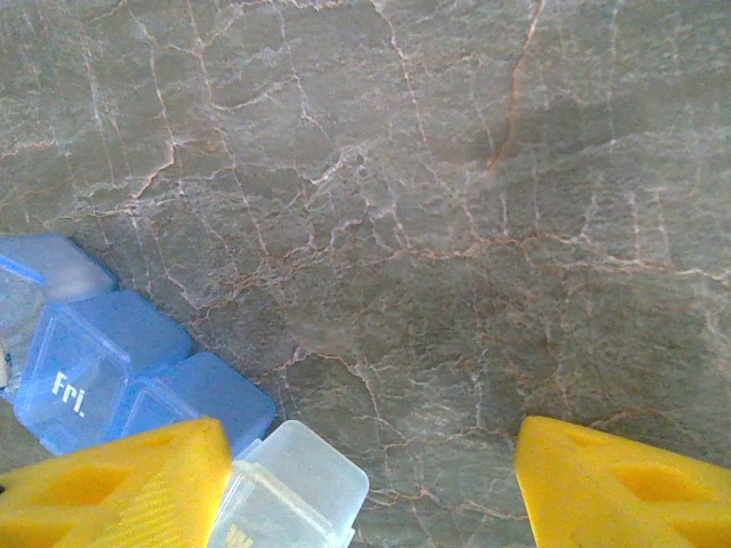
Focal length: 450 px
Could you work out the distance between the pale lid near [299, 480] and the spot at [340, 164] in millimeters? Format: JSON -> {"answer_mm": 66}
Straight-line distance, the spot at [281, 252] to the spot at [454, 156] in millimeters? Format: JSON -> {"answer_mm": 45}
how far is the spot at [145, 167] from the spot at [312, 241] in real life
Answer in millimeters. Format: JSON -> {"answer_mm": 50}
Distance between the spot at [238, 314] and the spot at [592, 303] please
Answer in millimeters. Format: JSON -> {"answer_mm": 80}
